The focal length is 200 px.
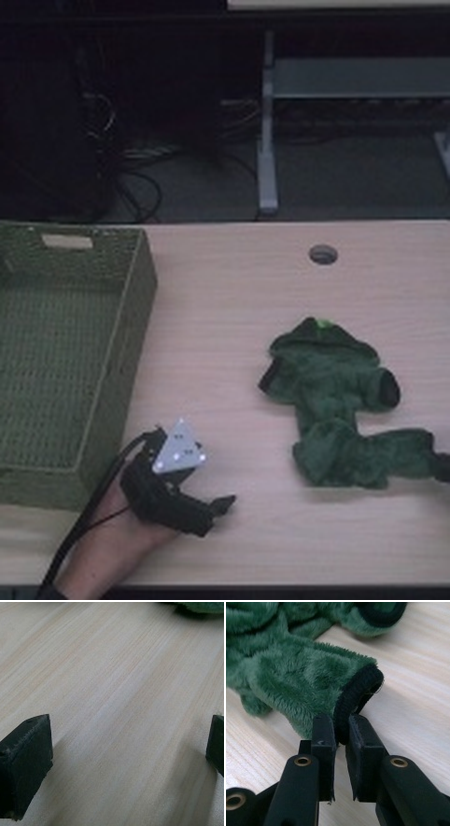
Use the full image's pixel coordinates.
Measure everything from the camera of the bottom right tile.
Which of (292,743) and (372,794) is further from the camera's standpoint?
(292,743)

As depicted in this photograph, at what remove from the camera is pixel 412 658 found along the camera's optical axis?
16.4cm

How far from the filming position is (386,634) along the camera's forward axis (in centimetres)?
17.8

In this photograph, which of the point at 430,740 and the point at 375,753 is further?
the point at 430,740

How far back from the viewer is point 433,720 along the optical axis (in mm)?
139

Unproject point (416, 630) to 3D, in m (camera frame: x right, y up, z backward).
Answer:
(0.065, 0.070, -0.177)

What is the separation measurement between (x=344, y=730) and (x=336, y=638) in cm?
11.2

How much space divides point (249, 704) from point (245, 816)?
10.0cm

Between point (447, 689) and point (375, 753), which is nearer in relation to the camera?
point (375, 753)

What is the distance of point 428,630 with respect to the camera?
6.94 inches

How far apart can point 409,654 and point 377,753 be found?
11.9 cm

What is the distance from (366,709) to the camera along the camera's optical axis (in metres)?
0.146

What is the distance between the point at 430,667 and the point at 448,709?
0.036 m

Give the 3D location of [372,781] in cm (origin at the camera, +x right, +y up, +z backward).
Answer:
(1.2, -2.5, -7.5)

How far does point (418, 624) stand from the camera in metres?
0.180

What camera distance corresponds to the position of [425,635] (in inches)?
6.85

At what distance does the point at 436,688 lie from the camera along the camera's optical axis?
15.0 cm
